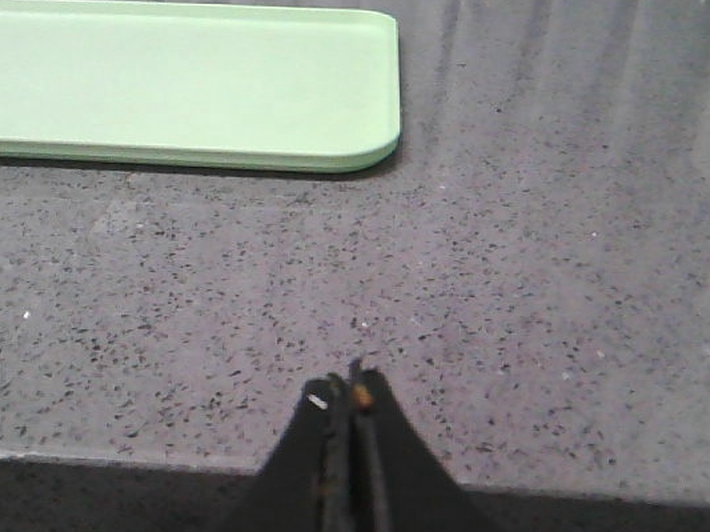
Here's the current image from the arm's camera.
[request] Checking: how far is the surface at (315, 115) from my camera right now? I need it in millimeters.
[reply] Approximately 368 mm.
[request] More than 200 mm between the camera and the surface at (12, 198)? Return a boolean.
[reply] True
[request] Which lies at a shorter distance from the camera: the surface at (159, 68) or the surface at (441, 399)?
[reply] The surface at (441, 399).
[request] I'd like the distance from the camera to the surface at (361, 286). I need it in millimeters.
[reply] Approximately 242 mm.
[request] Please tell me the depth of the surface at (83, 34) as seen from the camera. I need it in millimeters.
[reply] Approximately 473 mm.
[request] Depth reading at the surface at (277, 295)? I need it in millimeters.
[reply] Approximately 236 mm.
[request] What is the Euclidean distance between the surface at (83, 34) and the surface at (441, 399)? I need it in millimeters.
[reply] Approximately 412 mm.
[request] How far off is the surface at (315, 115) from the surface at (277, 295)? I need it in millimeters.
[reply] Approximately 163 mm.
